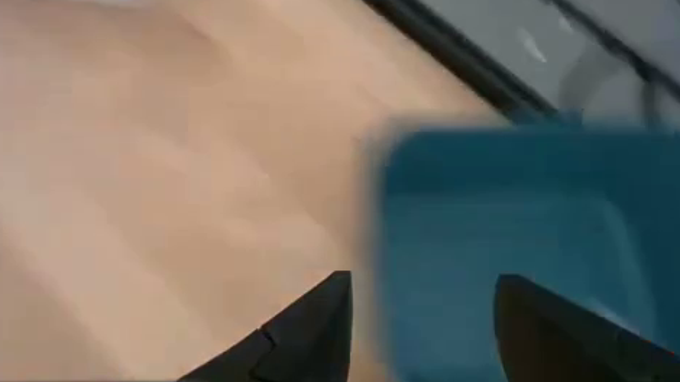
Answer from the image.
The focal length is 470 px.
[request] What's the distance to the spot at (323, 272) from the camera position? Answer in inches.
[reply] 11.7 in
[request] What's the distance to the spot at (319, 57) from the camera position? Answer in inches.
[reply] 14.1 in
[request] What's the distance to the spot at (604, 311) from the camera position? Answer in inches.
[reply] 11.2 in
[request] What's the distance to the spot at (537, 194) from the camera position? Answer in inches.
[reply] 12.1 in
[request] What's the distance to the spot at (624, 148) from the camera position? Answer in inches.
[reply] 10.5 in
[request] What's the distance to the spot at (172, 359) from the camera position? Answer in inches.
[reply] 10.7 in
